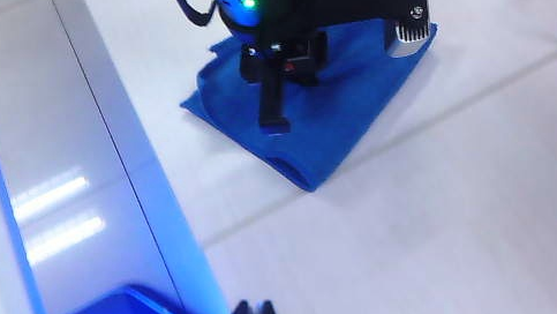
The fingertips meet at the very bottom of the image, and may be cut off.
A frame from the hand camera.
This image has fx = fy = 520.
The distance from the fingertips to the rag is 31cm.
